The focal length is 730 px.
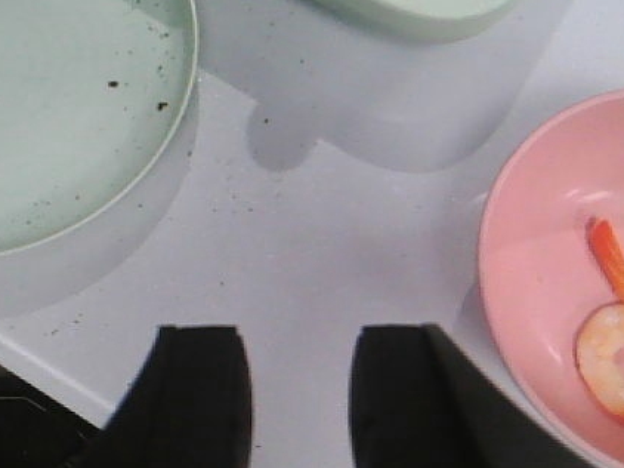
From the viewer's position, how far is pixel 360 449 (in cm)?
9.3

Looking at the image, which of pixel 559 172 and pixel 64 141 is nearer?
pixel 559 172

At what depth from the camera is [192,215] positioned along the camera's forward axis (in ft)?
1.014

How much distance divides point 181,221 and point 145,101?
0.182 feet

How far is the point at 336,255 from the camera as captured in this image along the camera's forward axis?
309 millimetres

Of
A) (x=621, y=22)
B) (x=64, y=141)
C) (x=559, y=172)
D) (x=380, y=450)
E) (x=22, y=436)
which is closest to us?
(x=380, y=450)

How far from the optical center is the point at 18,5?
1.061ft

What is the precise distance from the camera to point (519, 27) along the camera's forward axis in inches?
13.13

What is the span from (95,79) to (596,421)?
0.244m

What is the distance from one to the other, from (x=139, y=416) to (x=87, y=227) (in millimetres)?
231

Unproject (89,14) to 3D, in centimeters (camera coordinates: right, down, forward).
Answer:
(-10.1, -10.0, 32.2)

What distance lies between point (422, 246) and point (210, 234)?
90mm

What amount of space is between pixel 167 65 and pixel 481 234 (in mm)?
158

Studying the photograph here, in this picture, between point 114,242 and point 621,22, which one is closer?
point 114,242

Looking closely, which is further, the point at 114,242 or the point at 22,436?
the point at 22,436

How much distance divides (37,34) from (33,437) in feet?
2.449

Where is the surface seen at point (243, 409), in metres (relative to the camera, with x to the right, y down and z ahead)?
(-0.009, 0.023, 0.096)

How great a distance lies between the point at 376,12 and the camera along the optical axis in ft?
0.909

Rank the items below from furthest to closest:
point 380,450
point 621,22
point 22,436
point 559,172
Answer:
point 22,436, point 621,22, point 559,172, point 380,450

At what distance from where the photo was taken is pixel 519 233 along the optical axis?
29.3 centimetres

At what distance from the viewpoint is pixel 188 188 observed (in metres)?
0.311

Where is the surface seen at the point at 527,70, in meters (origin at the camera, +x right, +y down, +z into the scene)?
(0.097, -0.074, 0.329)

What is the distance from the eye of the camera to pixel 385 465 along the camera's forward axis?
8.4 centimetres
